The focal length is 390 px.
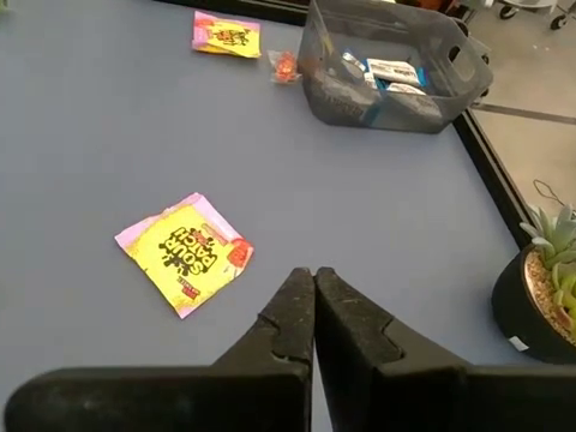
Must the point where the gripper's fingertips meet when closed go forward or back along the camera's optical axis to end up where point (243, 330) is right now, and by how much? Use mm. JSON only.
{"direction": "forward", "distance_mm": 163}

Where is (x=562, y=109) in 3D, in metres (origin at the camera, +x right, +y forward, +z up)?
(1.735, 2.483, 0.672)

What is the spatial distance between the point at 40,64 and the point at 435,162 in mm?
419

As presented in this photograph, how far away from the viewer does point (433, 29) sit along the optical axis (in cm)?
49.8

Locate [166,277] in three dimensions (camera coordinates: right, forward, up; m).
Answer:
(-0.086, 0.271, -0.044)

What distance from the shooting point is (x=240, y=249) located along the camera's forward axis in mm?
304

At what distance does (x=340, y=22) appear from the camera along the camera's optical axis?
47.9cm

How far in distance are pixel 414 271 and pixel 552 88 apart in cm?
295.9

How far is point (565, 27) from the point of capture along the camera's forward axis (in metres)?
3.373

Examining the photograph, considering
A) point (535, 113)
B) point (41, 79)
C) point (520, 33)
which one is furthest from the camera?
point (520, 33)

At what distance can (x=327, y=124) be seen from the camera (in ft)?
1.401

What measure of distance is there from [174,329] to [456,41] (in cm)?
46.7

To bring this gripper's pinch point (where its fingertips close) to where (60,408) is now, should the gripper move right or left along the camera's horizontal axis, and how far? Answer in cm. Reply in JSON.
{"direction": "left", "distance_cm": 2.8}

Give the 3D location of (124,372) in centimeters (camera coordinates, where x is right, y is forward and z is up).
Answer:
(-1.5, 3.4, -1.4)

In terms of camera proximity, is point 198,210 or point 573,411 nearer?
point 573,411

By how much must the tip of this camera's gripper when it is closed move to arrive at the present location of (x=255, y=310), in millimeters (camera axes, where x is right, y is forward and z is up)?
(-32, 174, -50)

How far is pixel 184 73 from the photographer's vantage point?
0.406 m

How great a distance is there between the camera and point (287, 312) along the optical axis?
76 mm

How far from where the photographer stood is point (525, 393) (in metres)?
0.035

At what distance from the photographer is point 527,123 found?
2.265m

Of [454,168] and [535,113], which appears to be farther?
[535,113]

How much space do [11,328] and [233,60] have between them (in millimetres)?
342

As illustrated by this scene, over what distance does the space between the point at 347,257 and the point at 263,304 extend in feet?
0.291

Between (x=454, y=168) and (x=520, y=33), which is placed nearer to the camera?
(x=454, y=168)

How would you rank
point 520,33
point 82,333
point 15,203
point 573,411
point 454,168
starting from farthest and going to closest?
point 520,33 > point 454,168 > point 15,203 > point 82,333 > point 573,411

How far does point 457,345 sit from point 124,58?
414 millimetres

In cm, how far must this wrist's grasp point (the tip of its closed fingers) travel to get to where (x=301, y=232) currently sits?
22.7
